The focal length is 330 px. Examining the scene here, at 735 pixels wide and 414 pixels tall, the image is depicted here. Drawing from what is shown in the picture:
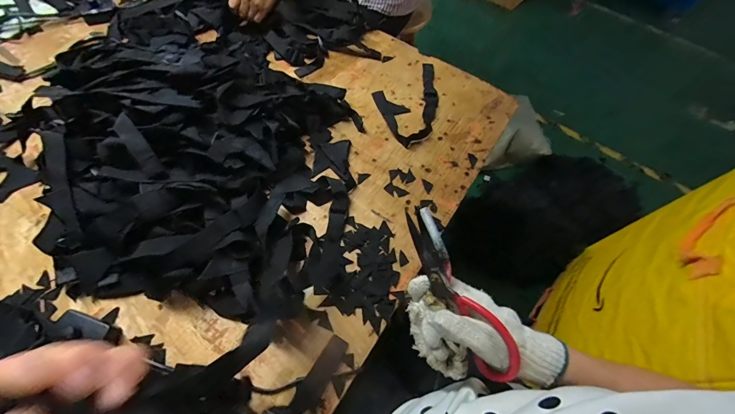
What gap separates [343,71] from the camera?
71.4cm

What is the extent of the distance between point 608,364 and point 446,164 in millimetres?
386

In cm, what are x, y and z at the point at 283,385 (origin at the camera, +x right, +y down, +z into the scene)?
(-11.0, 23.3, 42.8)

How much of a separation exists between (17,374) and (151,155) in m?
0.384

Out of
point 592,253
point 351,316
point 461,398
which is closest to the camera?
point 461,398

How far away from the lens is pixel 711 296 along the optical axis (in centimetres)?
53.7

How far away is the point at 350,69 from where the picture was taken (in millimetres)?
718

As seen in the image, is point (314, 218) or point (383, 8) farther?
point (383, 8)

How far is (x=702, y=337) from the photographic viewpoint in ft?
1.707

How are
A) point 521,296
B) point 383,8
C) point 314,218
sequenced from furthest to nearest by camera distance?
point 521,296 → point 383,8 → point 314,218

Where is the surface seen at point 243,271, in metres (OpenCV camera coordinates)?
(-0.171, 0.089, 0.451)

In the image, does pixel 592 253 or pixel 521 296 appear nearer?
pixel 592 253

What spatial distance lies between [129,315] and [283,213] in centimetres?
25.6

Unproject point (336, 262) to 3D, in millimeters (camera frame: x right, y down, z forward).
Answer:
(-49, 86, 511)

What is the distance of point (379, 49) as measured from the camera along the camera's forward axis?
76.9cm

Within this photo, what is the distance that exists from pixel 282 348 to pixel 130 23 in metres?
0.746

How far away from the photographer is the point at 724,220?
60.5 cm

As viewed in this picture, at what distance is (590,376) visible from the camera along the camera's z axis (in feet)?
1.080

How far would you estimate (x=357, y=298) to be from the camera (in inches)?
19.19

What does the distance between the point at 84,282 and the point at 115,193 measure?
0.132 meters

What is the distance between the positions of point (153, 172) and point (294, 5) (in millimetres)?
499

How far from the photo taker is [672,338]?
0.571 meters

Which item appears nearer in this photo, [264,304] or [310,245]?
[264,304]
